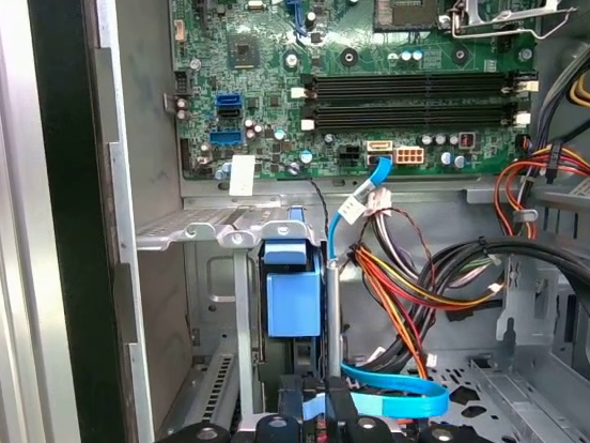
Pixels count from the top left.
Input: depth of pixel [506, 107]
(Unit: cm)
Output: 28.5
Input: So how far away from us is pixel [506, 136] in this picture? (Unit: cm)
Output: 29.6
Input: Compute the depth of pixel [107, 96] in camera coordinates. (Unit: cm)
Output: 14.7
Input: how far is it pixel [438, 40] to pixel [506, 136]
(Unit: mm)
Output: 81
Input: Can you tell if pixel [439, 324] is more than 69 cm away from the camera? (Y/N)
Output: N
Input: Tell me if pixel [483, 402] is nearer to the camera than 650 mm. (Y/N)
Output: Y
